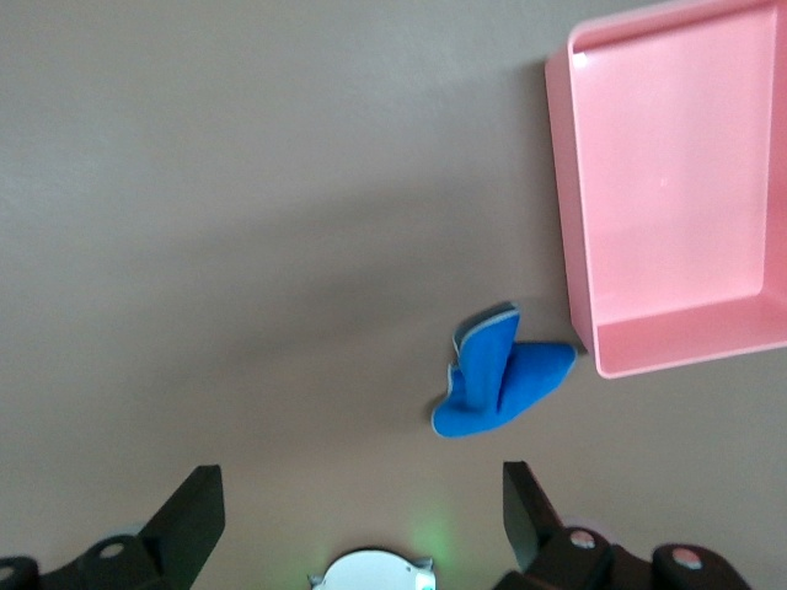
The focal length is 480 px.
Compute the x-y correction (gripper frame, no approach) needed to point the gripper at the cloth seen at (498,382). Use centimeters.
right by 12.2 cm, then down by 7.1 cm
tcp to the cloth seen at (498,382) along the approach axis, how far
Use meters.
0.334 m
